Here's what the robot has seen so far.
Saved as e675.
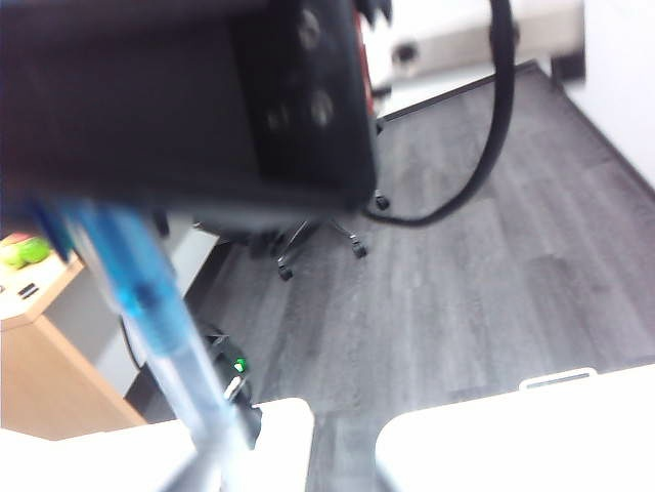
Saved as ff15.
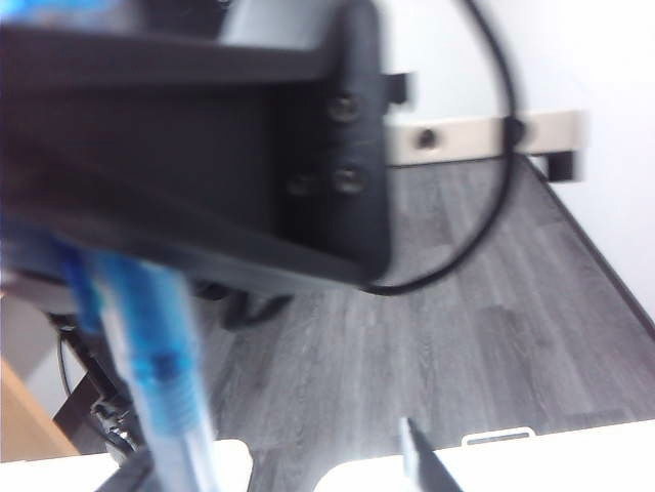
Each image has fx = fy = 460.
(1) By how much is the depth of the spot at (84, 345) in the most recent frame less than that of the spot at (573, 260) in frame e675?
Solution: 1.09 meters
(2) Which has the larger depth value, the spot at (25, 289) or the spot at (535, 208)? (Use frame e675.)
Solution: The spot at (535, 208)
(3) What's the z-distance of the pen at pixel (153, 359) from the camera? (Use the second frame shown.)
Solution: 0.07 meters
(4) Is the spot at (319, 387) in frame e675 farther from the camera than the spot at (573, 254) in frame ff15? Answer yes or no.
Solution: No
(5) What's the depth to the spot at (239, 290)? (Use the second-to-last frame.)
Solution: 2.14 meters
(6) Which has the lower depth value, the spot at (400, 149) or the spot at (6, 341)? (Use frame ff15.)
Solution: The spot at (400, 149)
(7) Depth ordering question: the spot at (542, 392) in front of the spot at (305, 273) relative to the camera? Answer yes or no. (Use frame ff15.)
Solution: No
